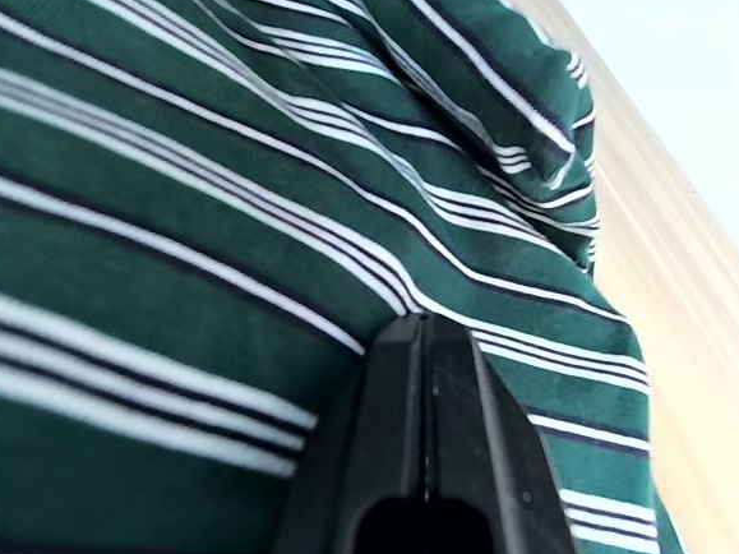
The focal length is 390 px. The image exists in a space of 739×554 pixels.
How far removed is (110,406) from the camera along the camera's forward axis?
6.3 centimetres

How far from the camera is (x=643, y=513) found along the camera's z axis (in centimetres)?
9.9

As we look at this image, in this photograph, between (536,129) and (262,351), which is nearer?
(262,351)

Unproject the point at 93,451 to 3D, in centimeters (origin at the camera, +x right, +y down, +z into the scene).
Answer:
(-4.2, 2.6, 5.9)

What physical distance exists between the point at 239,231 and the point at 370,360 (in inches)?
1.51

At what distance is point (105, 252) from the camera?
6.9 centimetres

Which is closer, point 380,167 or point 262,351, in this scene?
point 262,351

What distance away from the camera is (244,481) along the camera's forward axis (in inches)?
2.68

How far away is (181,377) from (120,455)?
14 millimetres

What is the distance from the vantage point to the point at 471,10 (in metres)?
0.13

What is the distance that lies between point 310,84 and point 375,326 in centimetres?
7.5

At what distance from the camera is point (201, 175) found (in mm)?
84

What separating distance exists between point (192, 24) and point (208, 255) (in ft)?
0.21

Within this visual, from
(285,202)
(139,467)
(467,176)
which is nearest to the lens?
(139,467)

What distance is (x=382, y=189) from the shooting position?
0.354 feet

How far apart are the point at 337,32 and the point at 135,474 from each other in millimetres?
133

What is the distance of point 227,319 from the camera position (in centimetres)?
7.4

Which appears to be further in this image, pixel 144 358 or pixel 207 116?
pixel 207 116

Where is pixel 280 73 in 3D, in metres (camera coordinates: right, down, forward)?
(-0.025, -0.057, 0.113)

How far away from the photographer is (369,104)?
12.5 cm

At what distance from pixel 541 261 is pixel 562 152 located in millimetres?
35

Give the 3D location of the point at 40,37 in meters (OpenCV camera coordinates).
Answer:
(-0.063, -0.046, 0.078)

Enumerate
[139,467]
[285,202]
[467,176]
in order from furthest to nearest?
[467,176], [285,202], [139,467]
